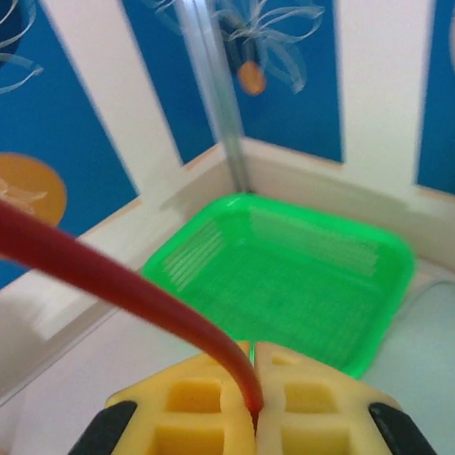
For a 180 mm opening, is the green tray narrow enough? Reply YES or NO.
NO
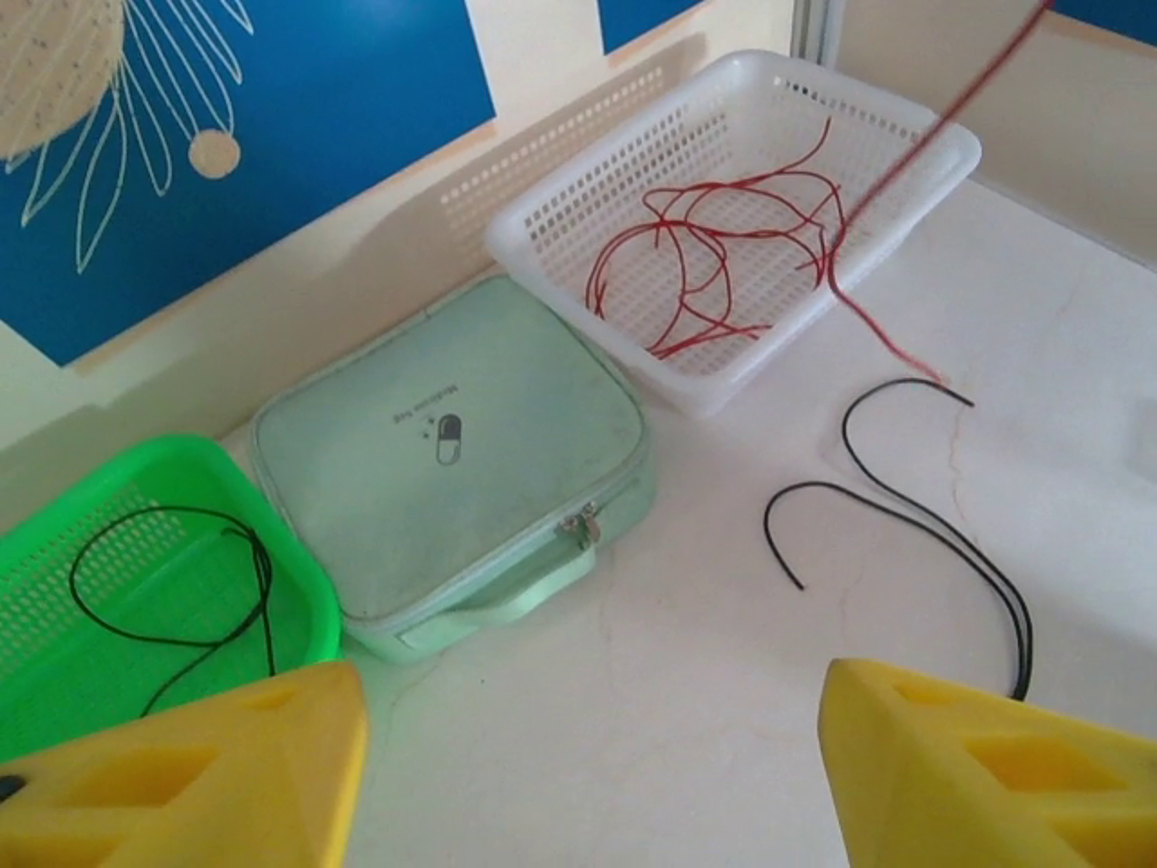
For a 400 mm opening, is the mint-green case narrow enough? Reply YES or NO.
YES
